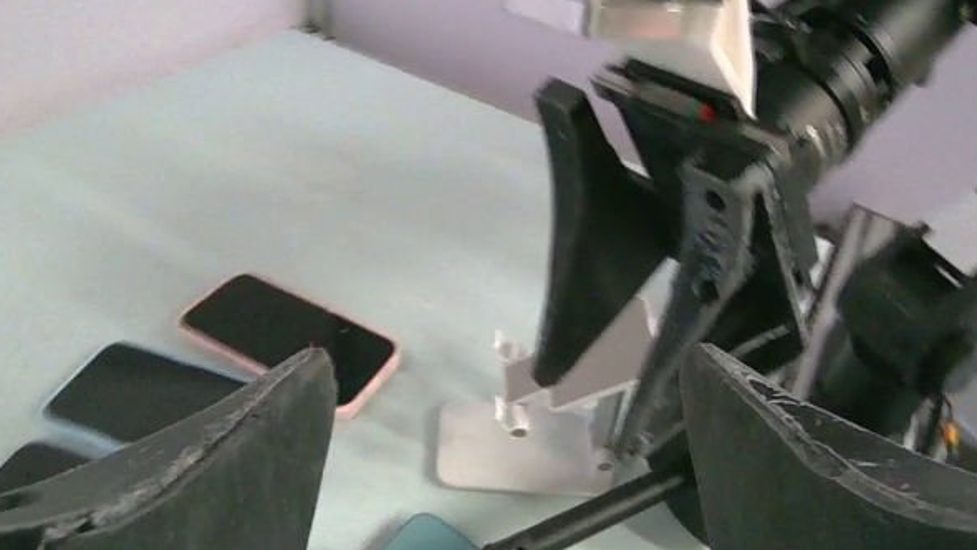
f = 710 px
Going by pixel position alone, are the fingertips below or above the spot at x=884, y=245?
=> below
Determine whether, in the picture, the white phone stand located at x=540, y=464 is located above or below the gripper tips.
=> below
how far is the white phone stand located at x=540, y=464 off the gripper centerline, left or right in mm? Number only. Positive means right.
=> 20
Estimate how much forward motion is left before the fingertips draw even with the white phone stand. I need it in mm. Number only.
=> 114
